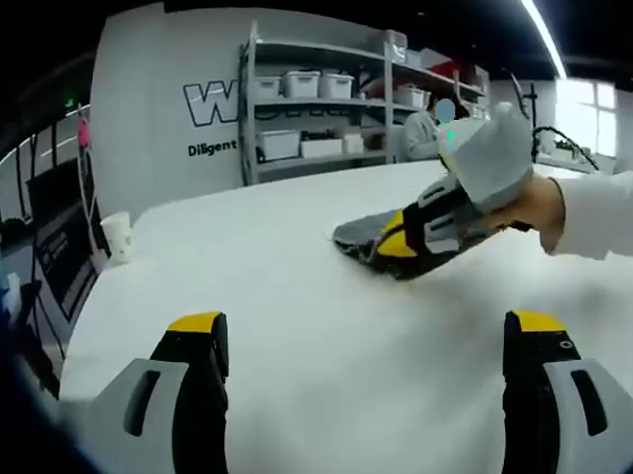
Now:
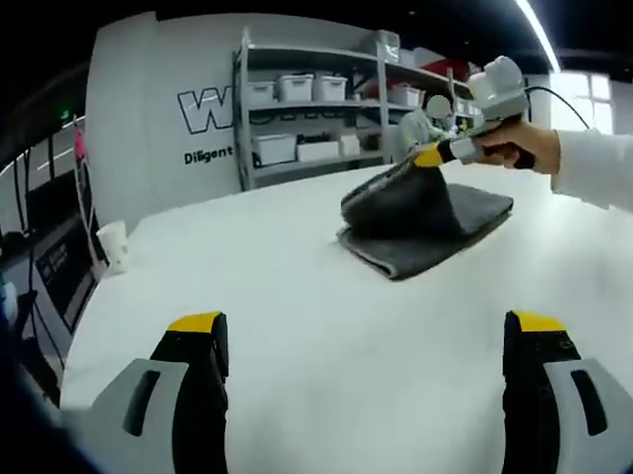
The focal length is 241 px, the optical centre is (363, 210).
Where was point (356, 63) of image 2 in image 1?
[363, 62]
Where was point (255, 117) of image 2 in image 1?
[260, 112]
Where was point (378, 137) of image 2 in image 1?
[382, 137]
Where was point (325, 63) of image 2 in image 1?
[332, 61]
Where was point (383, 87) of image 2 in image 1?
[389, 87]
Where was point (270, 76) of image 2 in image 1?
[276, 71]
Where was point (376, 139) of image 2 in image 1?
[380, 139]
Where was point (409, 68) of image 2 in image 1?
[415, 69]
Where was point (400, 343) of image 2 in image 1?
[402, 339]
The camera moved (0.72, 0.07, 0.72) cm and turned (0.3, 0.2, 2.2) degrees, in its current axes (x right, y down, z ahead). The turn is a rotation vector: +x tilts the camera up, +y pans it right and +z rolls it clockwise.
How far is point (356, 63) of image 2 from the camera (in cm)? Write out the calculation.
Same point in image 1: (363, 62)
Lens distortion: too large to triangulate
Depth ≈ 250.2 cm
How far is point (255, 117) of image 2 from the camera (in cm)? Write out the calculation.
Same point in image 1: (260, 112)
Lens distortion: too large to triangulate
Depth ≈ 223.7 cm
